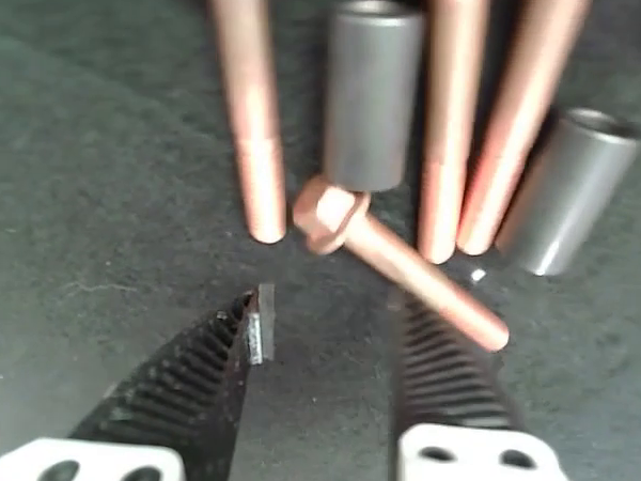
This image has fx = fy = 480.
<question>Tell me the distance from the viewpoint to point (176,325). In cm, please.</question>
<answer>About 14.9 centimeters.</answer>
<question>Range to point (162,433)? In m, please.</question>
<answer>Looks like 0.079 meters.</answer>
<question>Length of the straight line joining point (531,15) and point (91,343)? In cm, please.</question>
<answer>Looks like 15.1 centimeters.</answer>
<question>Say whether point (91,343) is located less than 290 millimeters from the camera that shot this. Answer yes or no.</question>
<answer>Yes.</answer>
